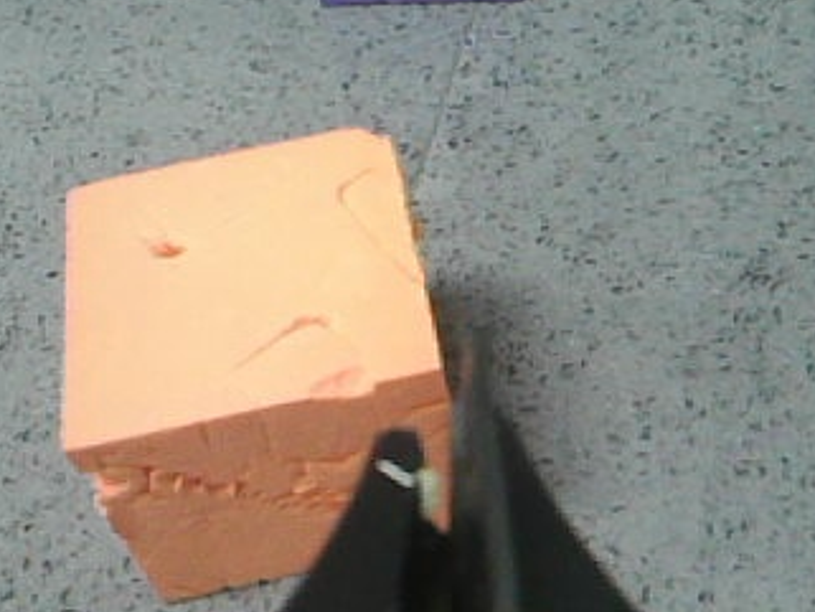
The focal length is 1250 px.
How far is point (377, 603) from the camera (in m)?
0.083
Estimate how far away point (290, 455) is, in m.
0.215
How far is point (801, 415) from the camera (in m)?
0.257
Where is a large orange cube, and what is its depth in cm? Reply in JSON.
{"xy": [247, 311], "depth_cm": 21.6}
